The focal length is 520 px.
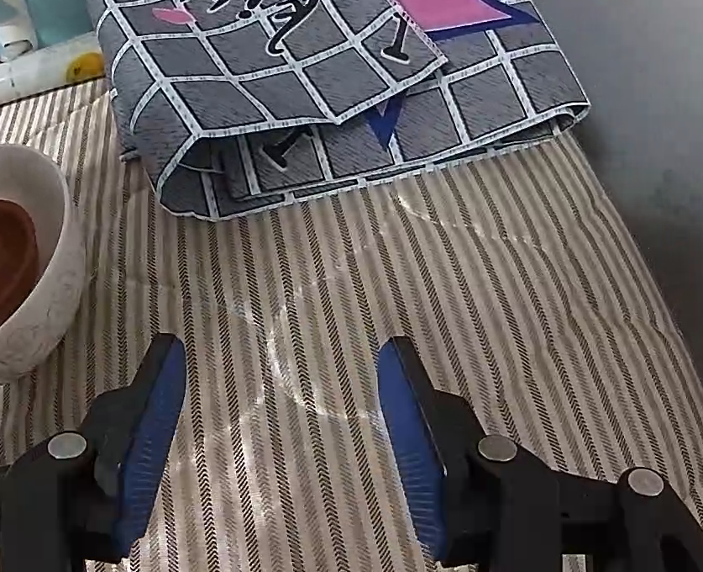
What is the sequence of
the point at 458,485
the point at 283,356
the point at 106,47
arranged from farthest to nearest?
the point at 106,47, the point at 283,356, the point at 458,485

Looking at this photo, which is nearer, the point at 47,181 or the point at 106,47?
the point at 47,181

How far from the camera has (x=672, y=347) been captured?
224 millimetres

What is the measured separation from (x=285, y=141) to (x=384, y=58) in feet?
0.242

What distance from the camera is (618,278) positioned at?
0.793ft

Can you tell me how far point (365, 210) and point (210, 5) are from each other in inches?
6.03

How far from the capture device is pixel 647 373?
0.217 metres

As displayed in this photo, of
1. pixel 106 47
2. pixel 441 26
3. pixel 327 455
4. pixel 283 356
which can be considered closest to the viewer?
pixel 327 455

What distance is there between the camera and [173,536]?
0.589ft

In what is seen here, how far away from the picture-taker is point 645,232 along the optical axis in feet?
1.308

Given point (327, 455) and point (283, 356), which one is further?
point (283, 356)

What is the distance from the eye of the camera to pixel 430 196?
263 millimetres

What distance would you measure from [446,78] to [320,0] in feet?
0.287

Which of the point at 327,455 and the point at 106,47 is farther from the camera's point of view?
the point at 106,47

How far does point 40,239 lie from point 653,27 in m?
0.431

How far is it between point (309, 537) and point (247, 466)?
0.038 meters

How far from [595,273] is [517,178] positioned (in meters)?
0.068

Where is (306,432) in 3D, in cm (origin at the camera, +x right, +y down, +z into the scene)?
(-1.7, 6.0, 20.4)

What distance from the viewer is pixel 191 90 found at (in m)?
0.217

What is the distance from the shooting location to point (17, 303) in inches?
7.43

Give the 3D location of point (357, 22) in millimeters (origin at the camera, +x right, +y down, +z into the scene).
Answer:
(7, -149, 269)

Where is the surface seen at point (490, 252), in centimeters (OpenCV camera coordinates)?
(6.8, -1.5, 24.9)

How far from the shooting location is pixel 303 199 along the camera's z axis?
259mm
